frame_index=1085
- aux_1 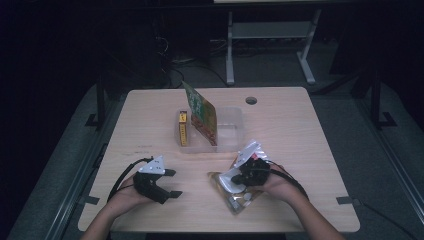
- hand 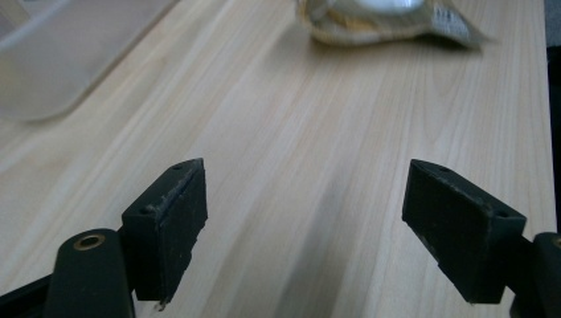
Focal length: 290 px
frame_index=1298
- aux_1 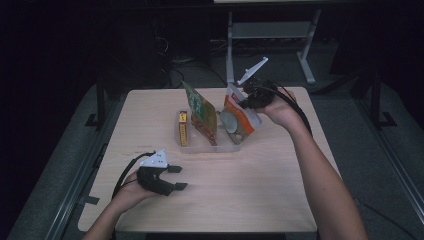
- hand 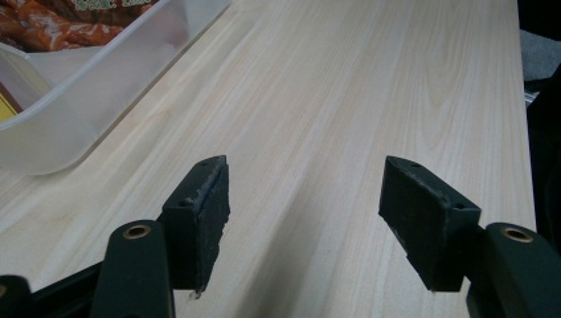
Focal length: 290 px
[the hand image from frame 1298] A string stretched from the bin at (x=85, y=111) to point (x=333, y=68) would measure 16.9 centimeters.
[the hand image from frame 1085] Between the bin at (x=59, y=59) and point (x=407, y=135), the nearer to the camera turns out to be the bin at (x=59, y=59).
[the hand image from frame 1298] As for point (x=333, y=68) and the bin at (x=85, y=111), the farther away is point (x=333, y=68).
